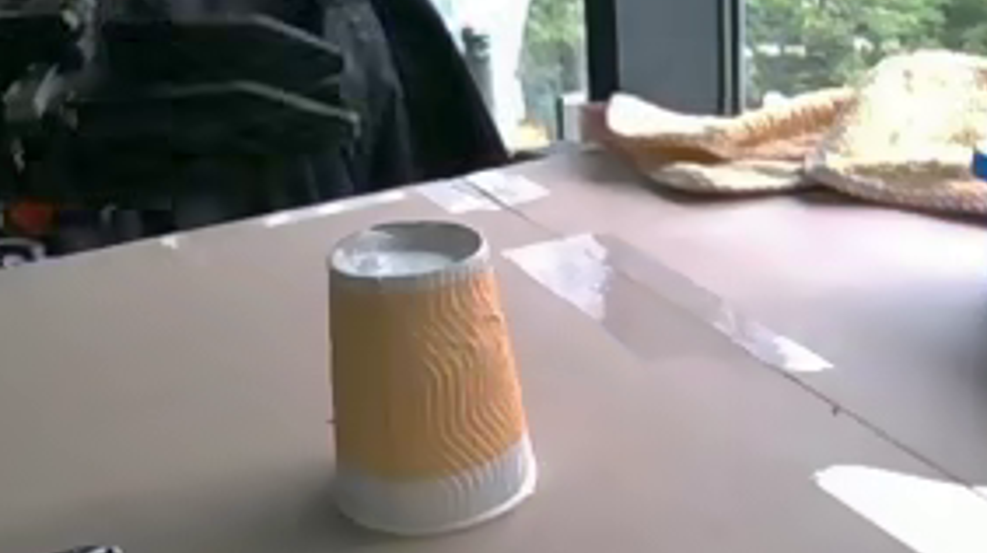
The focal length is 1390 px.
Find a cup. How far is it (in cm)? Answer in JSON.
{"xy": [432, 442], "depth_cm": 44.0}
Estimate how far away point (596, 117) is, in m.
0.831
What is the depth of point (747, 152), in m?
0.786
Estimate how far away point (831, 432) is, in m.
0.488
